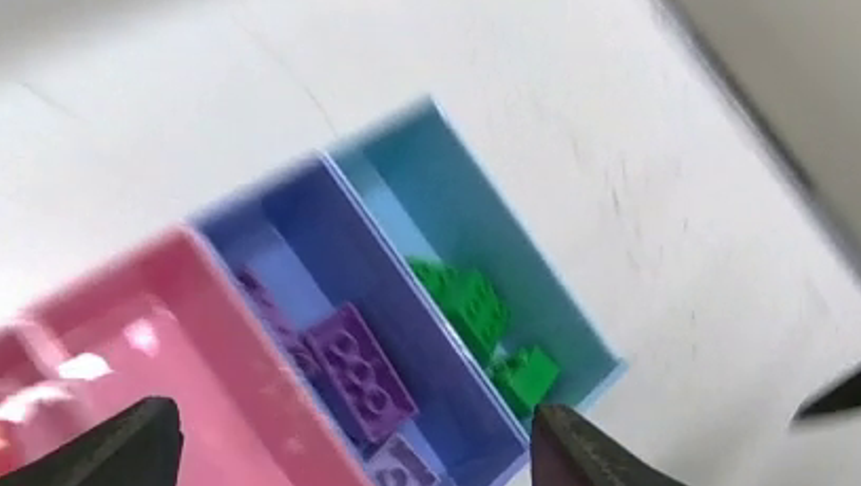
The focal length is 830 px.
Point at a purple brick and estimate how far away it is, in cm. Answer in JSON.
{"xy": [366, 383], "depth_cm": 40.6}
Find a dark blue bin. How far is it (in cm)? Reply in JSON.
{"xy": [300, 233], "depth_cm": 42.1}
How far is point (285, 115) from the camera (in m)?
0.464
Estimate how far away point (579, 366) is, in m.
0.433
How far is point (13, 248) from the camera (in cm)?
37.8
